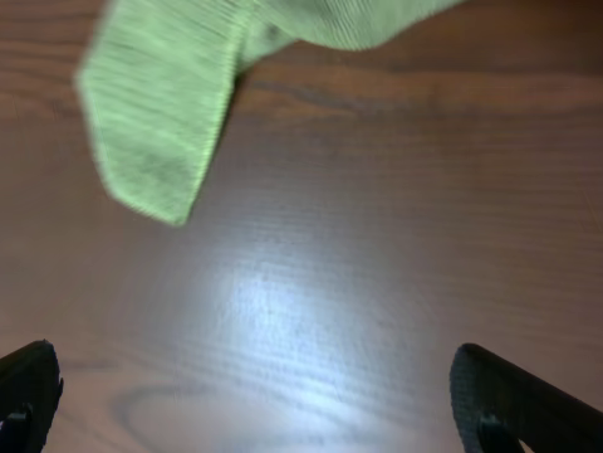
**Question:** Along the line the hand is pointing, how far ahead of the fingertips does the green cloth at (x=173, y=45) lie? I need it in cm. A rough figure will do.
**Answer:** 16

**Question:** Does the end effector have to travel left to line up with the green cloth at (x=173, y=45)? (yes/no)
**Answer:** Yes

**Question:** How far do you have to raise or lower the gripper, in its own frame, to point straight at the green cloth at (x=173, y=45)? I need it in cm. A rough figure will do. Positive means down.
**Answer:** -7

